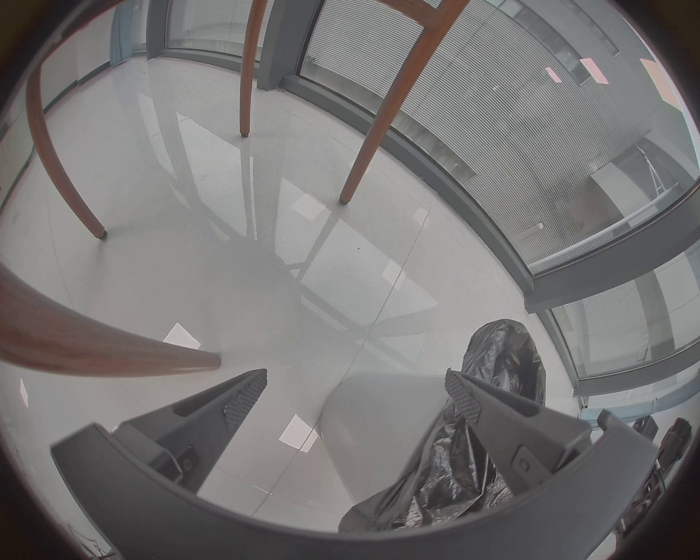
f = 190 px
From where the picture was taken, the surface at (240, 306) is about 287 mm away.
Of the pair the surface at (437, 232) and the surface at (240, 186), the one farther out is the surface at (437, 232).
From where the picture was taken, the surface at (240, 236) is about 322 mm away.
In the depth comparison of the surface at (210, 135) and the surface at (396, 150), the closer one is the surface at (210, 135).
